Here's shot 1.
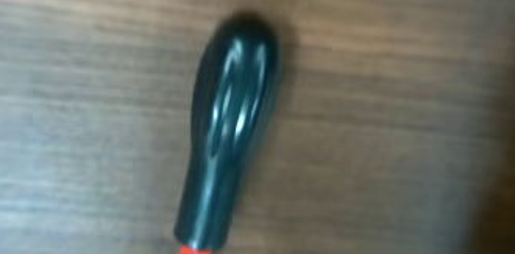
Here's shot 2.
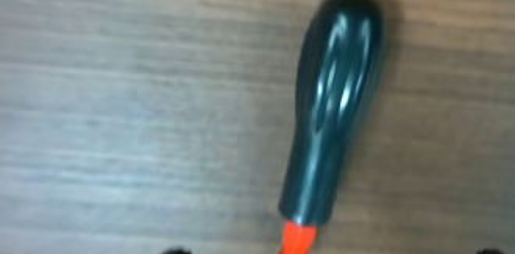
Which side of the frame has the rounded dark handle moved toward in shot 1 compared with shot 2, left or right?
left
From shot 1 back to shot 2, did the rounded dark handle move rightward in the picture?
yes
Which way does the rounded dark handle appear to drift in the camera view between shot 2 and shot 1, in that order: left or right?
left
